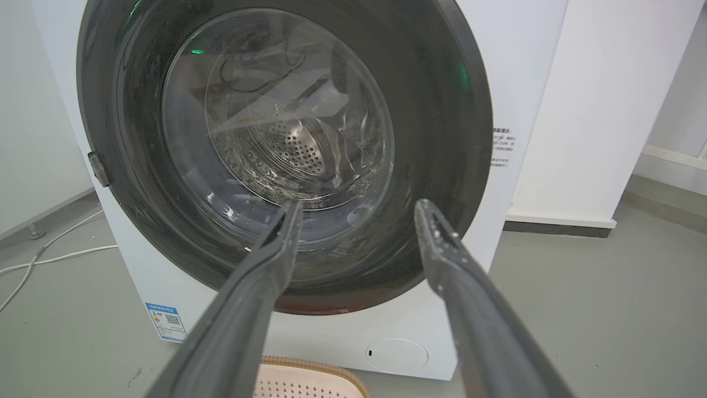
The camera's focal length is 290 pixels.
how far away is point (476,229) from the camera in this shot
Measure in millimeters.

~385 millimeters

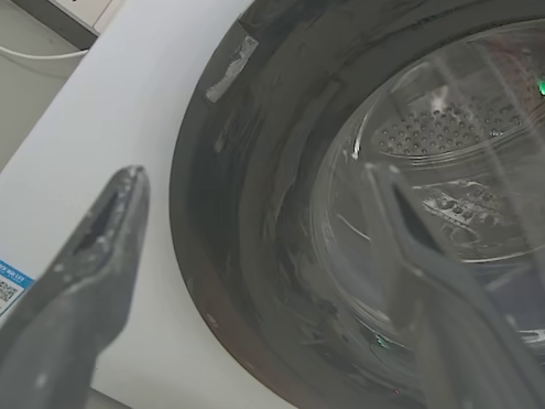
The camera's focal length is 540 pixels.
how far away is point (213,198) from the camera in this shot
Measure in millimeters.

~369 millimeters

